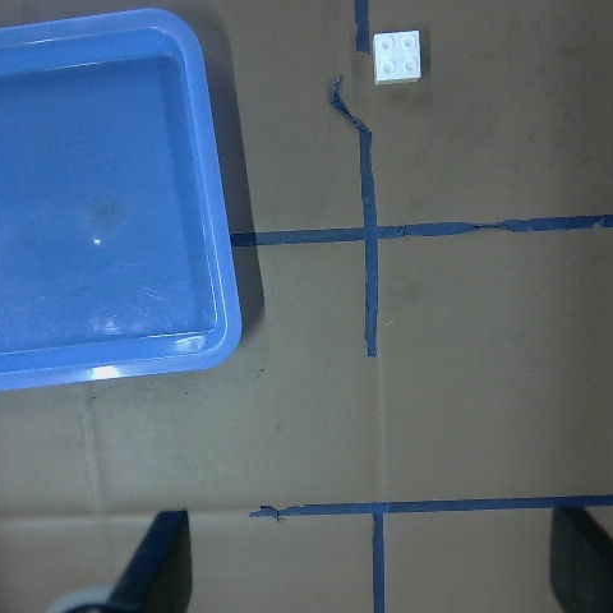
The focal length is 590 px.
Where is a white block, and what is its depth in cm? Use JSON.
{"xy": [395, 50], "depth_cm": 42.5}
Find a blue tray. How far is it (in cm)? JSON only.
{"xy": [72, 256], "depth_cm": 48.1}
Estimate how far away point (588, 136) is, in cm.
45.2
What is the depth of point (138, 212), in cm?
47.2
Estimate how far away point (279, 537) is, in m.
0.53
